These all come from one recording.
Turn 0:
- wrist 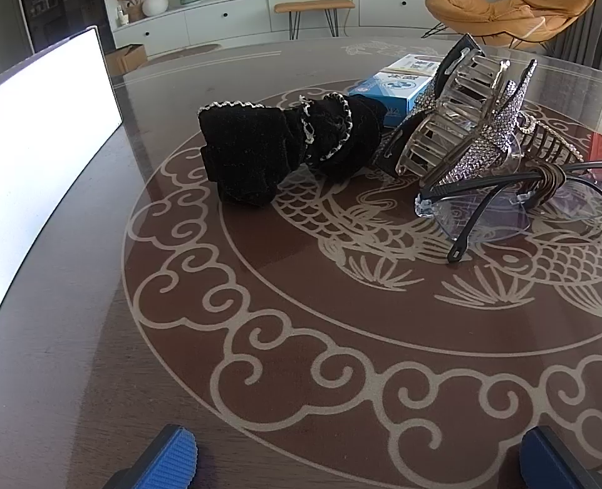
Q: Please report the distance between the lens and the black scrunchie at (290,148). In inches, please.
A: 6.9
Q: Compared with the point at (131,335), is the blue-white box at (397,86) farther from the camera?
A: Yes
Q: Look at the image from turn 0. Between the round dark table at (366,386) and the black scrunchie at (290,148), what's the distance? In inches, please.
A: 4.3
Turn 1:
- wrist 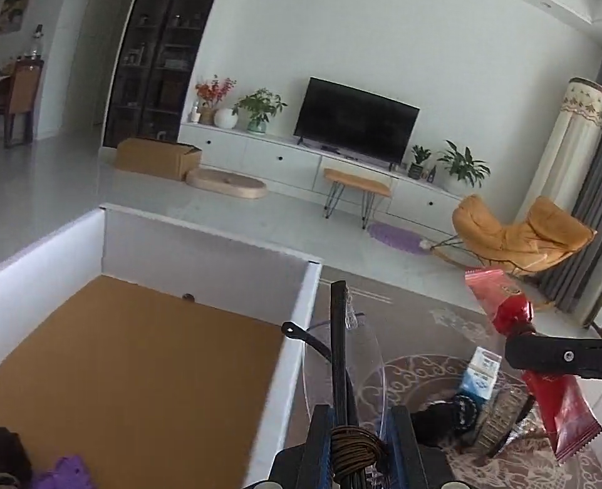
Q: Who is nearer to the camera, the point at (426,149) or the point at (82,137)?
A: point at (426,149)
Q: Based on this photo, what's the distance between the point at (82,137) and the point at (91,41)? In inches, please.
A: 45.1
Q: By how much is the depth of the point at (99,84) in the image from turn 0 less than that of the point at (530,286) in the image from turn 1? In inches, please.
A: 90.1
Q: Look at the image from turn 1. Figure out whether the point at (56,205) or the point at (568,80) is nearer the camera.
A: point at (56,205)
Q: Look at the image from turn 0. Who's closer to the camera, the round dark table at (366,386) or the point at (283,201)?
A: round dark table at (366,386)
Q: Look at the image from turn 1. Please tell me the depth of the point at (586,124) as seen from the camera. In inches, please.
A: 87.9
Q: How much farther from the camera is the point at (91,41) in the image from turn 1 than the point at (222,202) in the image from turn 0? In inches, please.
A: 129.8
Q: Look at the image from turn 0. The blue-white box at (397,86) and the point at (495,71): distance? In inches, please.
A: 3.5
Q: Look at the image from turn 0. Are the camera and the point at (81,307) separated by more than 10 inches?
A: No
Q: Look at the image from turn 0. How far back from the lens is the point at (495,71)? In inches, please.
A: 6.1
